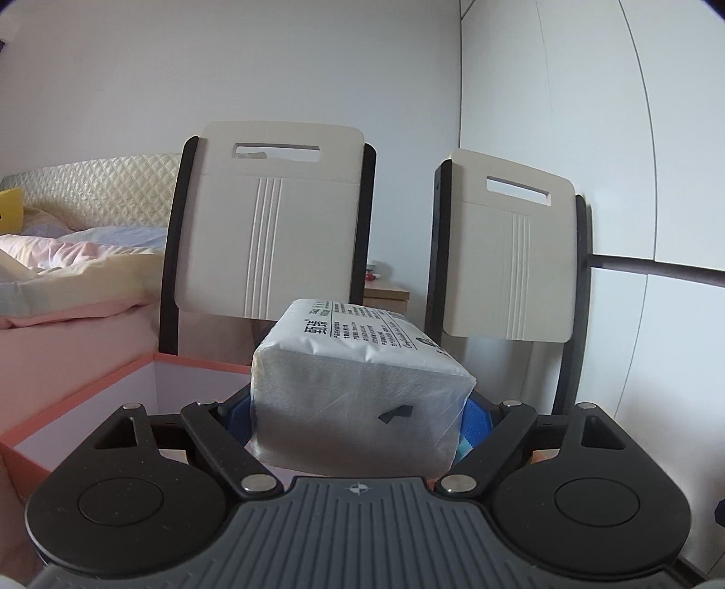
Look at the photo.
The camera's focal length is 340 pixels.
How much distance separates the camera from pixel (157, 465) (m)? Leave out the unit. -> 0.059
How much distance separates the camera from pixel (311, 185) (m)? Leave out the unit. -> 0.505
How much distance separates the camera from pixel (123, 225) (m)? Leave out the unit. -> 1.117
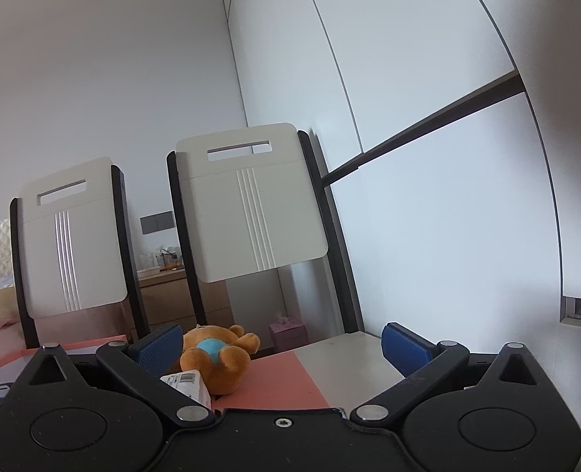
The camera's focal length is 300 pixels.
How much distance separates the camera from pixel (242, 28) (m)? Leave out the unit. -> 1.204
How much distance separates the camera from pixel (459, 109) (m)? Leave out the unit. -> 0.287
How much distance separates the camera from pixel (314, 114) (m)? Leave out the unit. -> 0.686
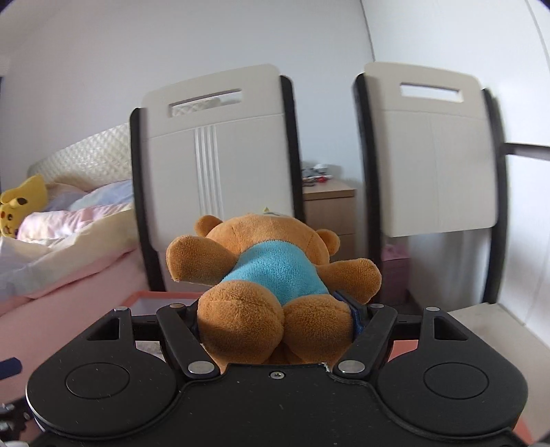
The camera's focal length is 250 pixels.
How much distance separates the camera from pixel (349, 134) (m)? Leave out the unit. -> 1.184
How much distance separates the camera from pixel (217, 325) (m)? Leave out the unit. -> 0.089
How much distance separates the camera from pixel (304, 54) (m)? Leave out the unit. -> 1.075
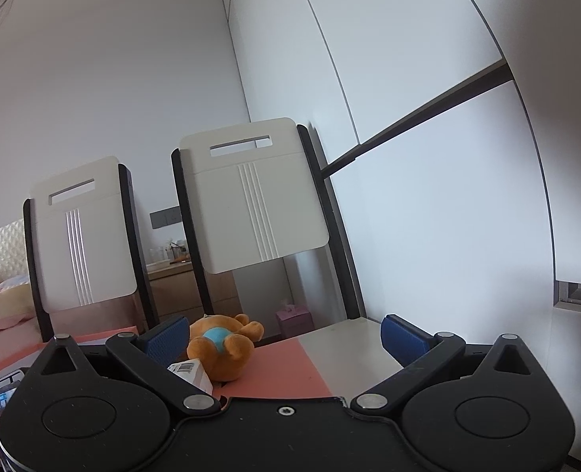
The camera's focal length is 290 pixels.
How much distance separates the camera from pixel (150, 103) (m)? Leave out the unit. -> 1.378
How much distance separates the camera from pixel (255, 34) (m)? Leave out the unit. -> 1.005
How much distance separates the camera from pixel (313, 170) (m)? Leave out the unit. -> 0.672
